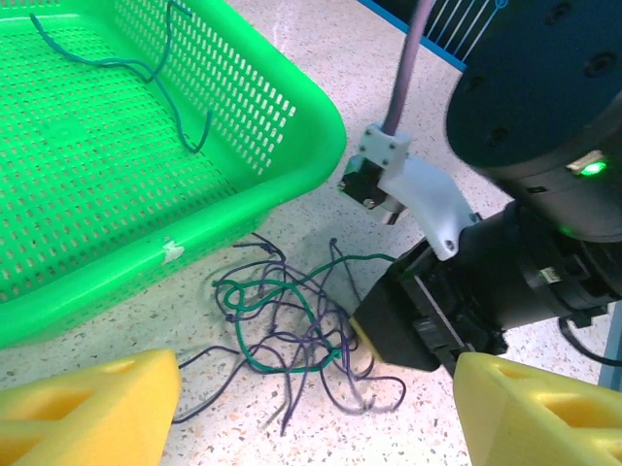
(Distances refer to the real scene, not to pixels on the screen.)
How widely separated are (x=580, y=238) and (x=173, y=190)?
260 millimetres

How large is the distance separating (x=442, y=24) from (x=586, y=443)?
0.687 meters

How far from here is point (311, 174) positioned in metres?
0.212

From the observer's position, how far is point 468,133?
11.8 centimetres

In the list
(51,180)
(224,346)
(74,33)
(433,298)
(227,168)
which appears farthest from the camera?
(74,33)

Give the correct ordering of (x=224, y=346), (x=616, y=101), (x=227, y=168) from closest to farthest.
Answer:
(x=616, y=101) < (x=224, y=346) < (x=227, y=168)

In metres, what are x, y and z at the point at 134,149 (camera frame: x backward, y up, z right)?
(-0.306, 0.067, -0.143)

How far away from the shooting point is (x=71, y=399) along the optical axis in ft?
0.236

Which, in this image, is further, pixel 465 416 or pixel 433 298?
pixel 433 298

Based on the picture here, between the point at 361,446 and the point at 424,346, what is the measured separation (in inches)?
3.01

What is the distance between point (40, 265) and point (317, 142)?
0.621 feet

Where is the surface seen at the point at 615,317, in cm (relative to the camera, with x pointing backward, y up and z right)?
(-35.6, -8.2, 29.0)

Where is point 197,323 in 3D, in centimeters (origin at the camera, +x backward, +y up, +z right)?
(-24.3, -5.9, -7.3)

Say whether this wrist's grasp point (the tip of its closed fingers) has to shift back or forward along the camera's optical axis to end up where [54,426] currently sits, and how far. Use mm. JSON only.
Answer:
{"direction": "back", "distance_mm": 34}

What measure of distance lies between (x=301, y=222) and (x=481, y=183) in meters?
0.230

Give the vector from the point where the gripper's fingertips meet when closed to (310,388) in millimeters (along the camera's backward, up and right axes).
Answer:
(-146, -65, -2)

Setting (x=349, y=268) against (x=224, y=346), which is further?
(x=349, y=268)

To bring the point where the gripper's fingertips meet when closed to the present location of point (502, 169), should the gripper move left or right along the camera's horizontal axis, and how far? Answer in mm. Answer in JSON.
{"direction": "right", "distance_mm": 52}

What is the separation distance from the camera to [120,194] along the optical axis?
277mm

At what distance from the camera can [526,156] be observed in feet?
0.325

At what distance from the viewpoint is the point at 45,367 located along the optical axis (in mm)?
205

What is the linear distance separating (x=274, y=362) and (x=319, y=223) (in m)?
0.123

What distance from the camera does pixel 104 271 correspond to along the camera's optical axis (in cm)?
14.7

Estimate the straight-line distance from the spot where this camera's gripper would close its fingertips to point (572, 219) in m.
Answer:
0.091

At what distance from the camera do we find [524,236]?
6.44 inches

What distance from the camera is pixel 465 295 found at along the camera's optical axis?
0.183 meters

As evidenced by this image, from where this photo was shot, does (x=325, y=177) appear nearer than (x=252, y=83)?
Yes
